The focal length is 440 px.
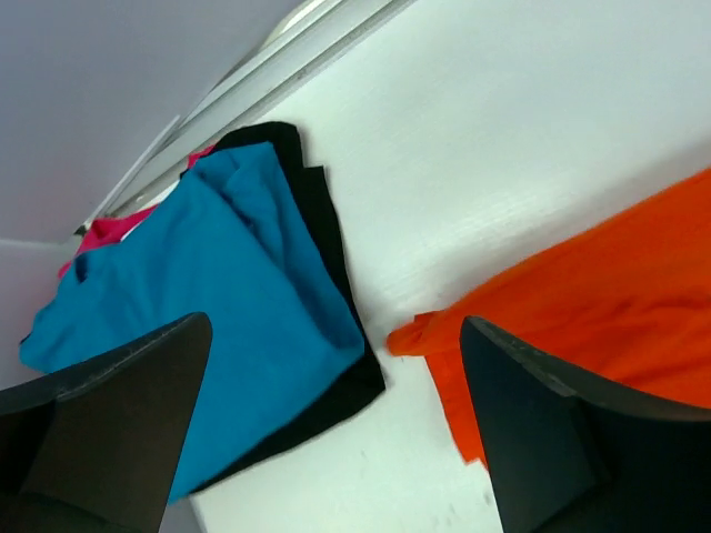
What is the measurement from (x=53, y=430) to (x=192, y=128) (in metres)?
0.40

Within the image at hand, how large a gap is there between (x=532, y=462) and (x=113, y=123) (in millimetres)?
419

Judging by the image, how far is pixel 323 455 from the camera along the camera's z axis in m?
0.38

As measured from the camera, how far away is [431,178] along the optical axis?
13.28 inches

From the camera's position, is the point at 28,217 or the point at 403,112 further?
the point at 28,217

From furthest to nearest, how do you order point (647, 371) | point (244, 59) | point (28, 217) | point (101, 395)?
point (28, 217) → point (244, 59) → point (647, 371) → point (101, 395)

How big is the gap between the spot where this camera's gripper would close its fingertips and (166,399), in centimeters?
5.8

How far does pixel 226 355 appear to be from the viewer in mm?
314

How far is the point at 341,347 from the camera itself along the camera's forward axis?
298 mm

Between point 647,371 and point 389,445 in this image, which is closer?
point 647,371

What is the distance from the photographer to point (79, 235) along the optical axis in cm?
50.5

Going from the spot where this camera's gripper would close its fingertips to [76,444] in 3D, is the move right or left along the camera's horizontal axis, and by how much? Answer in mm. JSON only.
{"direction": "left", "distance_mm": 44}

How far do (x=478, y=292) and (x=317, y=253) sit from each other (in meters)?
0.13

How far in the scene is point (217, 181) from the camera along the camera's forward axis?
344mm

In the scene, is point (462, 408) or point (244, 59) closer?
point (462, 408)

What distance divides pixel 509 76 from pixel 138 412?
322 millimetres

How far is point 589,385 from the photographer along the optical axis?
0.08 m

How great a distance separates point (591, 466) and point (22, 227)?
21.55 inches

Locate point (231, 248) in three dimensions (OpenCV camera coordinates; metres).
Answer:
(-0.088, -0.019, 0.319)

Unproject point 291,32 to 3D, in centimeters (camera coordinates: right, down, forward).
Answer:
(-5.2, -20.9, 37.3)

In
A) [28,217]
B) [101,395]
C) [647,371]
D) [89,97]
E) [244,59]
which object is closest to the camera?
[101,395]

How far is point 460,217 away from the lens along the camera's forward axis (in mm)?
330

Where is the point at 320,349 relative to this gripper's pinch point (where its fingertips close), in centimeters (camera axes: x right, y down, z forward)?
(-1.5, 3.3, 13.5)

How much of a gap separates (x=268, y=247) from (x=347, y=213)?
7.6 centimetres

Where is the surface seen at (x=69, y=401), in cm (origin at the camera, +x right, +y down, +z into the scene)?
(-5.0, 2.3, 7.6)

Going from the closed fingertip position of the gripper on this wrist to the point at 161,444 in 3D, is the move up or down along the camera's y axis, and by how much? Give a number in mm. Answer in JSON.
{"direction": "down", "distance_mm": 28}

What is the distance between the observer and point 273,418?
30.9 cm
